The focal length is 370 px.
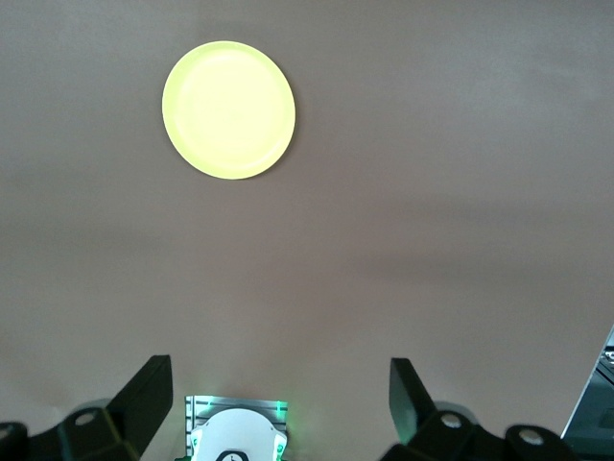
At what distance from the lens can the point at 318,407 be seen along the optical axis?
72.5 centimetres

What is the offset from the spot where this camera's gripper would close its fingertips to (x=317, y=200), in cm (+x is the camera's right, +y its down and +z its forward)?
(2.3, -10.9, 41.8)

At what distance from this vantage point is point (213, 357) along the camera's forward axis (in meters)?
0.679

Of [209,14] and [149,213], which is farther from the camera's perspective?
[149,213]

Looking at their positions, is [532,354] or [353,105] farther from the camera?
[532,354]

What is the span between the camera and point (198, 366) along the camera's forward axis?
2.247ft

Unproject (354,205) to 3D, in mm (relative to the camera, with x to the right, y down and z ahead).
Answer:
(71, -42, 585)

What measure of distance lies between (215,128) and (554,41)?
493 mm

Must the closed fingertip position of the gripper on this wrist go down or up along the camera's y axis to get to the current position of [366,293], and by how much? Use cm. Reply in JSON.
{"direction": "down", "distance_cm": 4.6}

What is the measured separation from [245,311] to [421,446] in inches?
22.74

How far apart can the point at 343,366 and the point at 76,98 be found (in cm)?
61.6

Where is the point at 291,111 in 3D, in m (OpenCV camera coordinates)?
(-0.026, -0.170, 0.525)

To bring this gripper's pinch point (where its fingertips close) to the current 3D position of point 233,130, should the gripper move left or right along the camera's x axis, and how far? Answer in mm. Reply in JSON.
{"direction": "left", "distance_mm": 100}

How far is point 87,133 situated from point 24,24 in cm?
14.9

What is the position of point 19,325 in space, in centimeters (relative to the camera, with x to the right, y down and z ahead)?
(-50.8, 16.3, 64.5)

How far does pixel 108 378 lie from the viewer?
689 mm

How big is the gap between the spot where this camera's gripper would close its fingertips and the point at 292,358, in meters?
0.548

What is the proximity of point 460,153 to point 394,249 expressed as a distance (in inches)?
7.10

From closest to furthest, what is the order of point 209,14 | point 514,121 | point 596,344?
point 209,14, point 514,121, point 596,344

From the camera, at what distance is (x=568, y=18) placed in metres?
0.503

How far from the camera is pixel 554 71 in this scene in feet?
1.722

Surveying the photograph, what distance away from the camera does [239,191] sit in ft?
1.884

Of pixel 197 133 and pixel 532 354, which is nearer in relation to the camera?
pixel 197 133

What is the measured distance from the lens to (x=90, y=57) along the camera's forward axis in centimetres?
50.5

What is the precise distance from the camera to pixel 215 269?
618mm

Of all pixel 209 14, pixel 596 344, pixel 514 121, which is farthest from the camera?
pixel 596 344

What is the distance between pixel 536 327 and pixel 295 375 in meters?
0.453
